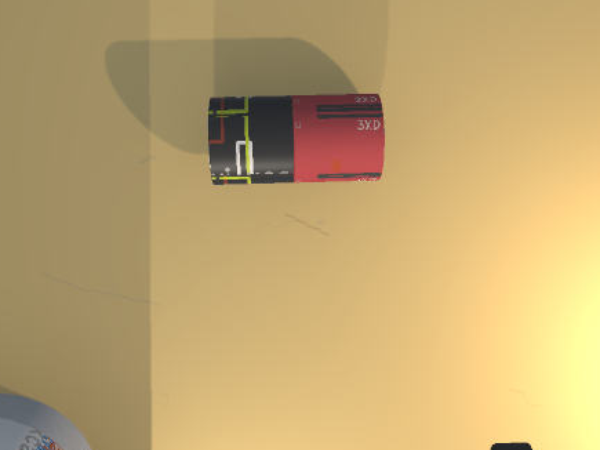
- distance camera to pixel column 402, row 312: 0.245m.
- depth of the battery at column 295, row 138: 0.202m.
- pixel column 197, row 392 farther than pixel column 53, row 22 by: 0.034m.
